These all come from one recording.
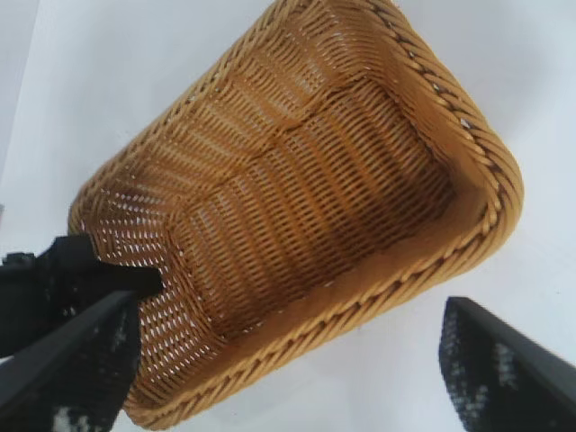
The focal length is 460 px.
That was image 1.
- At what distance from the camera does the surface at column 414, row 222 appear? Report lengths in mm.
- About 307 mm.
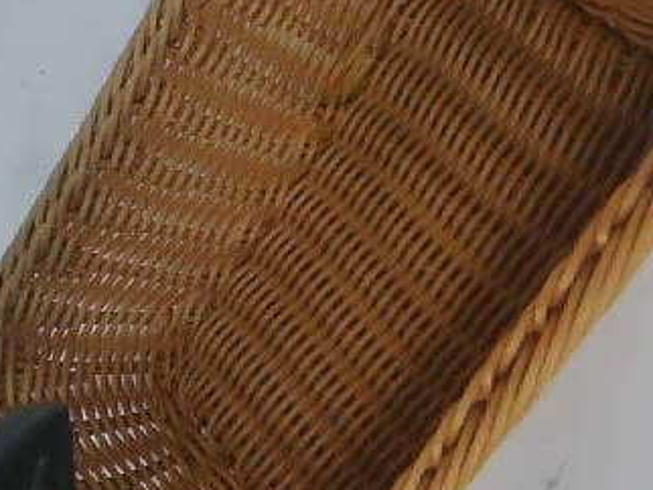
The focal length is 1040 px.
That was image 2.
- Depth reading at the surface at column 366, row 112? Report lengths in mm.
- 383 mm, roughly.
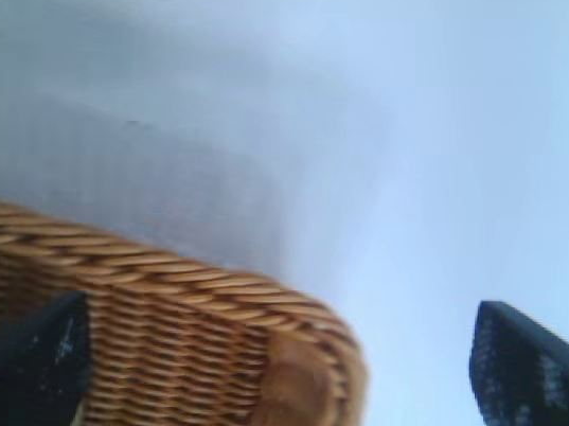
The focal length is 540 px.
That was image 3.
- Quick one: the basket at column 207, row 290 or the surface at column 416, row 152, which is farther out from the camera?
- The surface at column 416, row 152 is farther.
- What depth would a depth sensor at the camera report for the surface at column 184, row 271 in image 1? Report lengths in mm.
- Around 394 mm.
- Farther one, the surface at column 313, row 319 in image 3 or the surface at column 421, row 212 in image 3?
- My answer is the surface at column 421, row 212 in image 3.
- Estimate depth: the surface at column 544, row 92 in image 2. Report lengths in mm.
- 338 mm.
